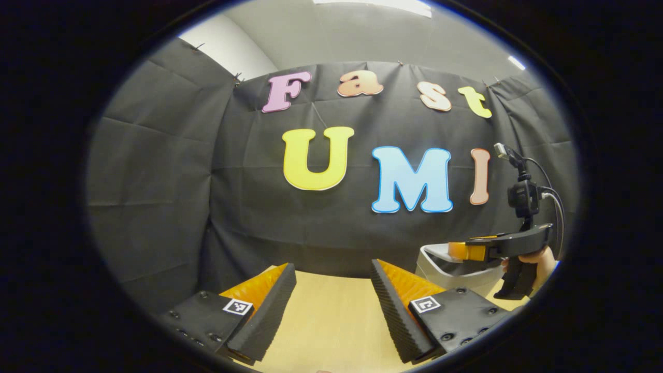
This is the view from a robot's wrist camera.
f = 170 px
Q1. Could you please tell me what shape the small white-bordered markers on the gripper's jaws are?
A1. The small markers on the jaws are square.

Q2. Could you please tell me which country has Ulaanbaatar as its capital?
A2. Ulaanbaatar is the capital of Mongolia.

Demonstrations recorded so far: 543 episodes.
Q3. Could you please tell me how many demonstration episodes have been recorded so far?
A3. 543 episodes.

Q4. Depth check: which is nearer the camera, point column 229, row 102 or point column 415, row 89?
A4. point column 415, row 89

Q5. dist point column 260, row 238 to the desk located at column 331, row 315?
A5. 58.9 cm

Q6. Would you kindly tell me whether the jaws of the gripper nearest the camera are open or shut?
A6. The jaws are open, with a wide gap between them.

Q7. Measured from the camera, is point column 217, row 261 farther than the desk located at column 331, row 315? (Y/N)
A7. Y

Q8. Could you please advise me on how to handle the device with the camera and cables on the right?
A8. Hold it firmly by its handle and take care not to pull or snag the cables.

